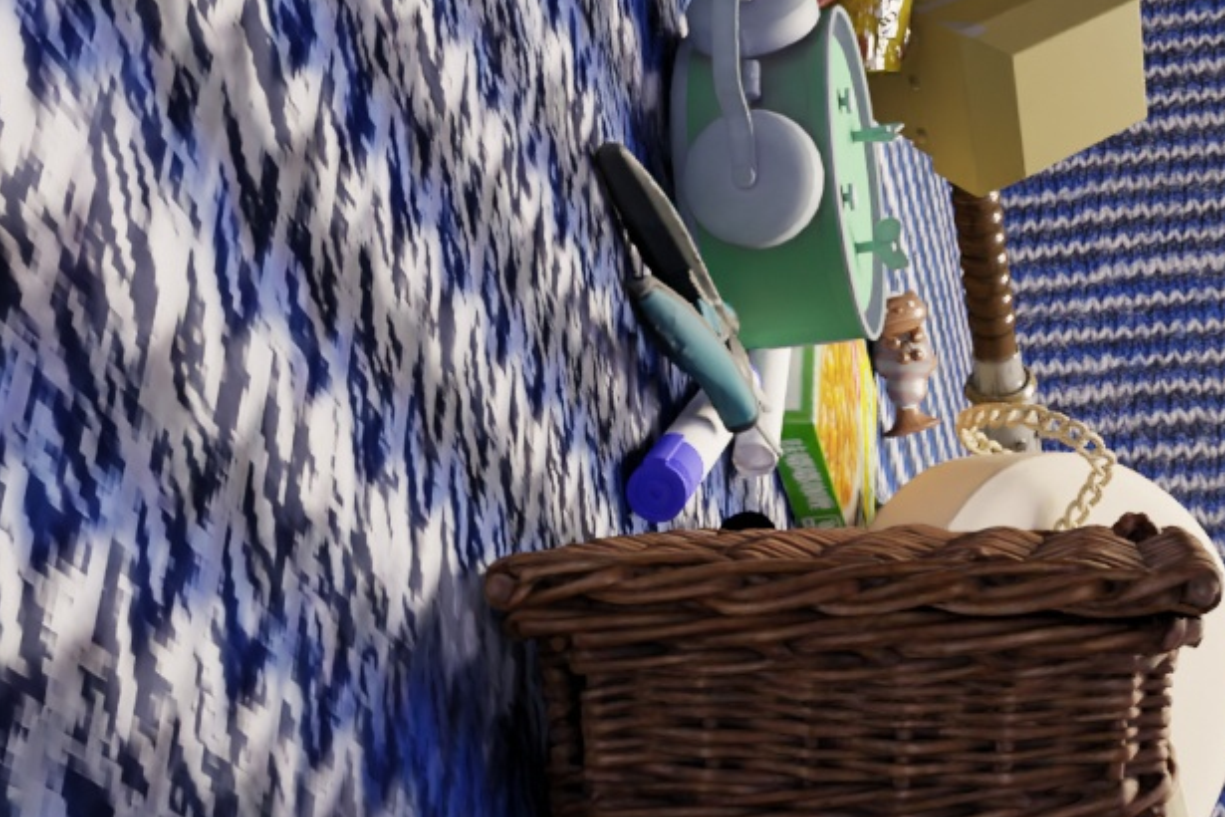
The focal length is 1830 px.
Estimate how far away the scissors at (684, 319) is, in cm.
57.2
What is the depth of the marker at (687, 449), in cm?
60.4
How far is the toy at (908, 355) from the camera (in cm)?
117.5
